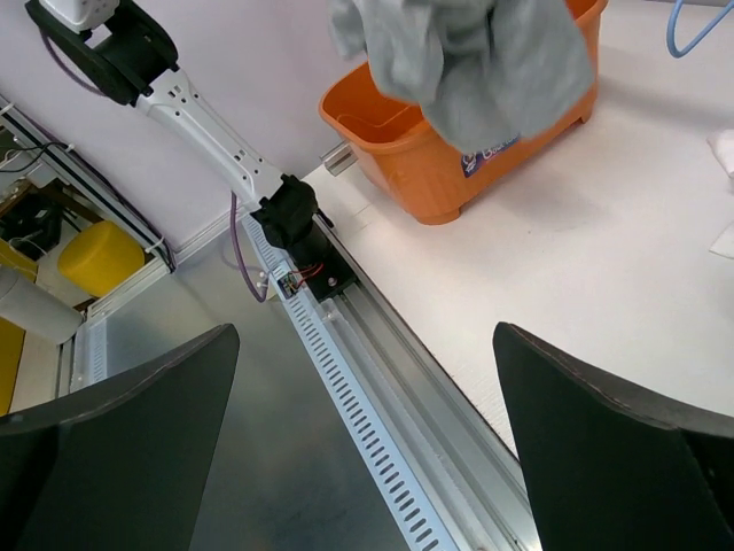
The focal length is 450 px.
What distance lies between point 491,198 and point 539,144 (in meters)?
0.10

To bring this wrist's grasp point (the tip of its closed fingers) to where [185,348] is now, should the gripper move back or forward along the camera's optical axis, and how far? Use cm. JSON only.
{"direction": "back", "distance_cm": 3.1}

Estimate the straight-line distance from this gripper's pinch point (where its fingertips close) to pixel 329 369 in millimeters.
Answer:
451

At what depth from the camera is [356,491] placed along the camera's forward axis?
471 mm

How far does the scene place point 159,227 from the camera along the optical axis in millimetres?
904

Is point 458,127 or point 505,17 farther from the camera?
point 458,127

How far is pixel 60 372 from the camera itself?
84.3 cm

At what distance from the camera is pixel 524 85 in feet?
1.27

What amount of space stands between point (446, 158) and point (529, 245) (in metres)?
0.15

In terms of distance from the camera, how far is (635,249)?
1.665 feet

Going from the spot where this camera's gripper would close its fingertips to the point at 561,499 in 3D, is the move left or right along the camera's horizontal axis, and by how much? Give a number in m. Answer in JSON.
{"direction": "right", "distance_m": 0.045}

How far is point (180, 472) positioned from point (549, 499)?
0.09m

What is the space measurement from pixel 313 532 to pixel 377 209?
1.582ft

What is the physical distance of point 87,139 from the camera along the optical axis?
2.488ft

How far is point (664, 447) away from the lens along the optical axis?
6.5 centimetres

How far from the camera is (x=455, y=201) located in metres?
0.63

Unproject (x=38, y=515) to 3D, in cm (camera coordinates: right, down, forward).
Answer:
(-4.7, 3.3, 6.3)

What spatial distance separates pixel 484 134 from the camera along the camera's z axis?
17.16 inches

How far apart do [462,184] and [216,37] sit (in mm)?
498

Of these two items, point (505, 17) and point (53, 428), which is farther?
point (505, 17)

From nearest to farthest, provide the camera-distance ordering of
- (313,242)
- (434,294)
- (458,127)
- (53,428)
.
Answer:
(53,428) < (458,127) < (434,294) < (313,242)

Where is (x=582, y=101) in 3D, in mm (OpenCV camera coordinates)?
(304, -255, 630)

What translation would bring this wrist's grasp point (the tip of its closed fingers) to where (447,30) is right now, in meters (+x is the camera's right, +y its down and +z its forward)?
(0.066, -0.222, 0.213)

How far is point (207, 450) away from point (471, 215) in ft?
1.90

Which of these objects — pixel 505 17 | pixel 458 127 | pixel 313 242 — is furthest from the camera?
pixel 313 242

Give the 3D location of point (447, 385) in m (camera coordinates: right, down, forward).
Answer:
(0.089, 0.116, 0.502)

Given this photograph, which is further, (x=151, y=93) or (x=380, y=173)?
(x=380, y=173)
